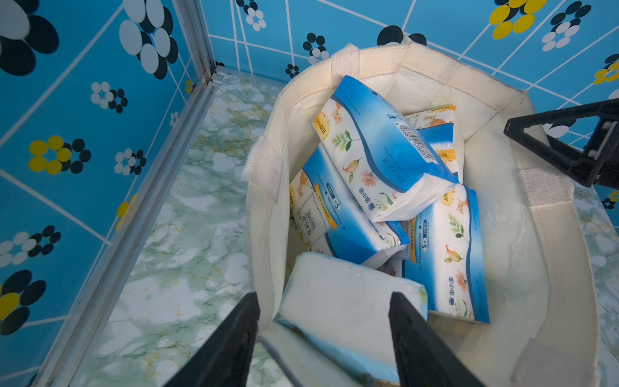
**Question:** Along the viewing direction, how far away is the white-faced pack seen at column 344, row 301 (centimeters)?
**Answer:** It's 16.1 cm away.

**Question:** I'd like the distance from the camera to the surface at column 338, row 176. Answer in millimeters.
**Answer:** That's 230 mm.

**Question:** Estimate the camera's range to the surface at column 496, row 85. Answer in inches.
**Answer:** About 9.8 in from the camera.

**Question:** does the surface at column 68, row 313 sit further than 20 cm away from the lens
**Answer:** Yes.

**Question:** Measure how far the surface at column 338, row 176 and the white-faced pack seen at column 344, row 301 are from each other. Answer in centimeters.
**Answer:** I get 11.2 cm.

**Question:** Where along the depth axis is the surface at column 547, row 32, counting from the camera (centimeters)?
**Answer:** About 44.1 cm.

